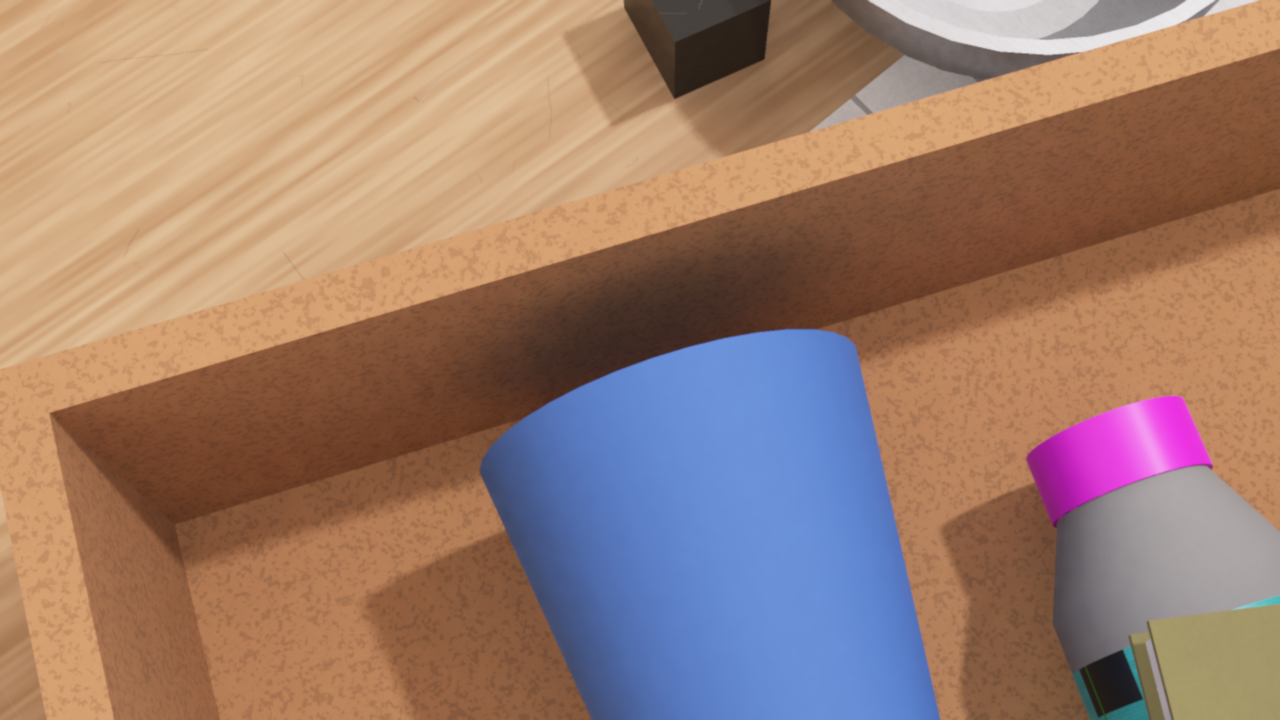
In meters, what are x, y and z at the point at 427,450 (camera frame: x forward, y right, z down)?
(0.337, -0.042, 0.018)

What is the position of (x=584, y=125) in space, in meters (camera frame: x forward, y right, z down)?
(0.365, -0.012, -0.050)

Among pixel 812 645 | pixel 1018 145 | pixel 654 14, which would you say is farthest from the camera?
pixel 654 14

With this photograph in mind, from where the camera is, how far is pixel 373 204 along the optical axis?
0.36 metres

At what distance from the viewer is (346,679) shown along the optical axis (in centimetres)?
32.3

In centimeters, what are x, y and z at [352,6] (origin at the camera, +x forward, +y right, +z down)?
(37.5, -6.3, -7.7)

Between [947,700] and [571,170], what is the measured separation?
13.2 cm

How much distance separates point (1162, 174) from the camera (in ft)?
1.06

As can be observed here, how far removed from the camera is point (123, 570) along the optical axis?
282mm

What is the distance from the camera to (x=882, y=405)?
0.34 metres

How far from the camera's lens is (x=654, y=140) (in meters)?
0.36

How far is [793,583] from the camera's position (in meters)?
0.26

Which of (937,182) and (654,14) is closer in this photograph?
(937,182)

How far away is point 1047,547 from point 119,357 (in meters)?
0.17

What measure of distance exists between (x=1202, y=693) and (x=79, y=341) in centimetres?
22.6

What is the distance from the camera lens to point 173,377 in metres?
0.27

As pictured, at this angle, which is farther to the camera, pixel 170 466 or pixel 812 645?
pixel 170 466

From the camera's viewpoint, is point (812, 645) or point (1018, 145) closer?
point (812, 645)

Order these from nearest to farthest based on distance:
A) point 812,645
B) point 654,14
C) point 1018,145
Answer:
point 812,645
point 1018,145
point 654,14

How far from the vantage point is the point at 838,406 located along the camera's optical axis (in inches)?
11.01

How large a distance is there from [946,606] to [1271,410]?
0.08 metres

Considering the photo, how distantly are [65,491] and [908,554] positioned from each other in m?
0.15

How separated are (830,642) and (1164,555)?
0.209 ft
